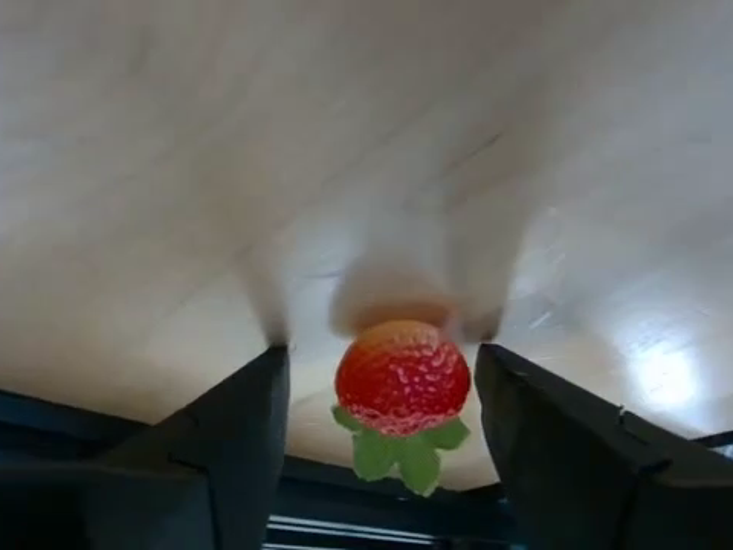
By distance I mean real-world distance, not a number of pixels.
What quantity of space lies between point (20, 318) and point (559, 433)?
0.098 m

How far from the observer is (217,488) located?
0.065m

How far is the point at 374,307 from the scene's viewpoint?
9.7cm

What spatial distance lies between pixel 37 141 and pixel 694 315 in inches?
4.94

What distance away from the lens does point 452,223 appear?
8.0cm

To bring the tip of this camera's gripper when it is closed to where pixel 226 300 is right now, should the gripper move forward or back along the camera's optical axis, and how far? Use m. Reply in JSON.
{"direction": "back", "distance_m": 0.019}

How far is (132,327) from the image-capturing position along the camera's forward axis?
0.313 ft

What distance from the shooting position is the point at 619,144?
0.230 feet

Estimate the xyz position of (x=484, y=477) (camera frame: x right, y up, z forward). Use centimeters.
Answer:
(4.9, -8.5, 21.1)

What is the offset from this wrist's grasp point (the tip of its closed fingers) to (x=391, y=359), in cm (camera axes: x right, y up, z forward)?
(0.4, 0.4, -1.5)

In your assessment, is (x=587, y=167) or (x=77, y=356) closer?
(x=587, y=167)

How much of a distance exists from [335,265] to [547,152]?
3.7cm

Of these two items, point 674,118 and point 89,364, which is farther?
point 89,364

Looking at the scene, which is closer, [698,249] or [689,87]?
[689,87]

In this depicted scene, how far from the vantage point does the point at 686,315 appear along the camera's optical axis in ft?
0.362

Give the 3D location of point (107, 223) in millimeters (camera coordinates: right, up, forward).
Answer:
(-40, 8, 73)

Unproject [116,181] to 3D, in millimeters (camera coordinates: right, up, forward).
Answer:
(-35, 13, 67)

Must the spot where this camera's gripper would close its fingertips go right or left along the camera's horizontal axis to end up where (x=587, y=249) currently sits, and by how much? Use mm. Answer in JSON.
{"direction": "right", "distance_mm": 37}

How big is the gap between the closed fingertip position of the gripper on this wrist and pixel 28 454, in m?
0.092

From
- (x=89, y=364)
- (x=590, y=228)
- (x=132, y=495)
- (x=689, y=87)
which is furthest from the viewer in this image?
(x=89, y=364)

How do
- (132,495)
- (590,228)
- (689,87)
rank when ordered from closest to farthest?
(132,495)
(689,87)
(590,228)

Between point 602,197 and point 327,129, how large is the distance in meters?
0.044

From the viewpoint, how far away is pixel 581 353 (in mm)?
121

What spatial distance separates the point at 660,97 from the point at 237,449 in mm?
75

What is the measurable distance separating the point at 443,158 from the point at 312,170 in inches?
0.71

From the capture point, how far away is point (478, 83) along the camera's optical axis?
0.196ft

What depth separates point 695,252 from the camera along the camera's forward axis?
0.093 m
